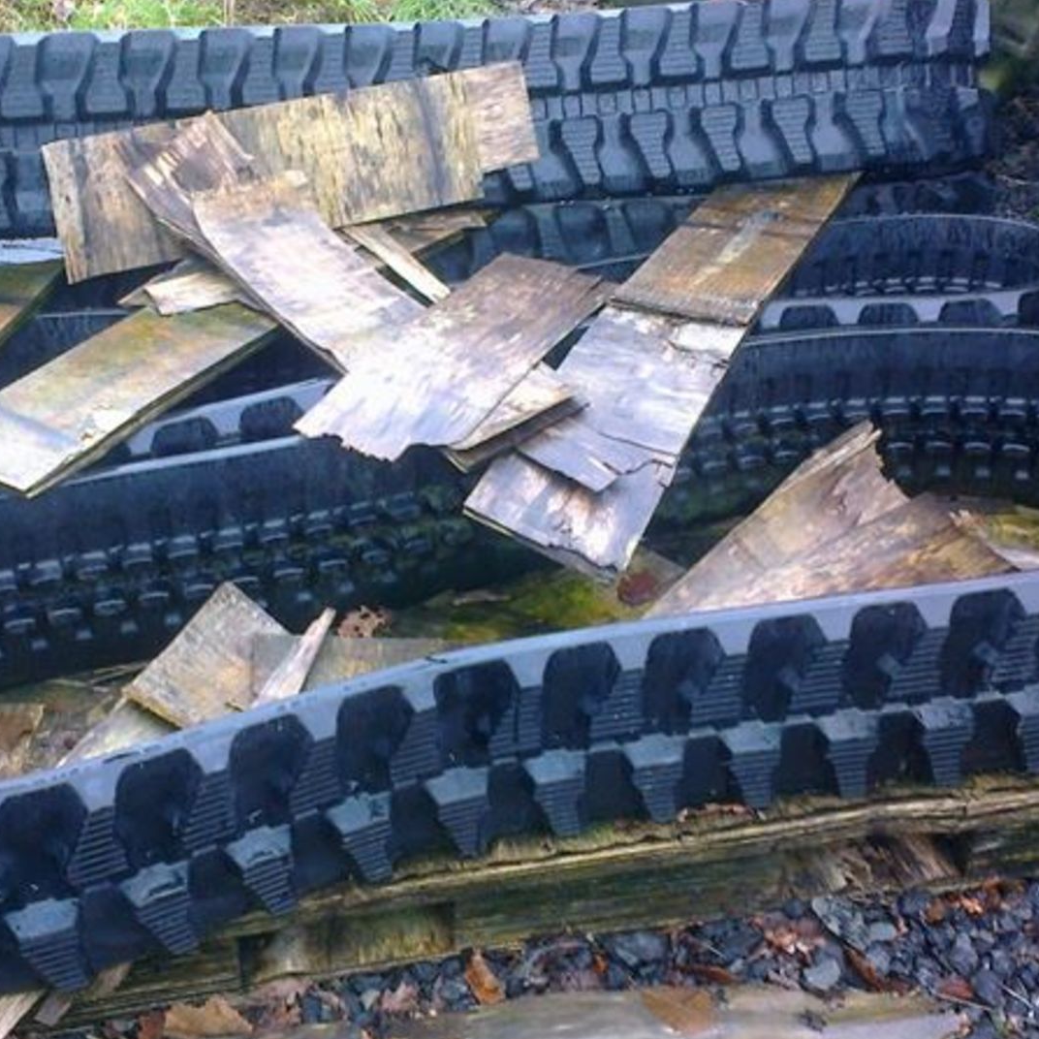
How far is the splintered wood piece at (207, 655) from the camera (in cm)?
278.3
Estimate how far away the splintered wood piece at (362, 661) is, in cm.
281.6
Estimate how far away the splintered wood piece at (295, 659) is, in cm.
272.1
